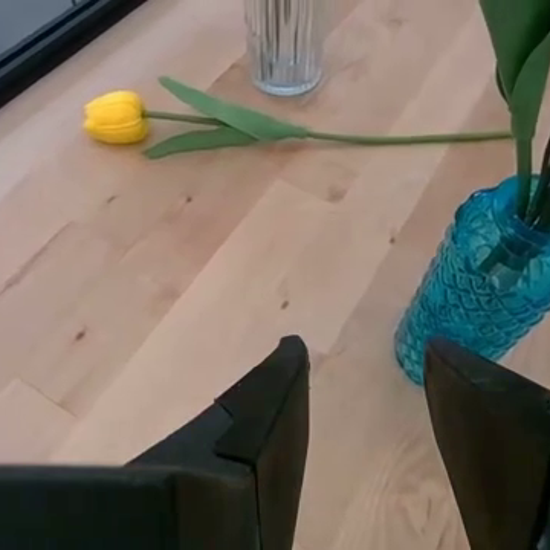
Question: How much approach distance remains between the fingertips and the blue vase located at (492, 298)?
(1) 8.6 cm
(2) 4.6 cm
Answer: (1)

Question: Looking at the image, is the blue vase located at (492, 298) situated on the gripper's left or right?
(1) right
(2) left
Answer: (1)

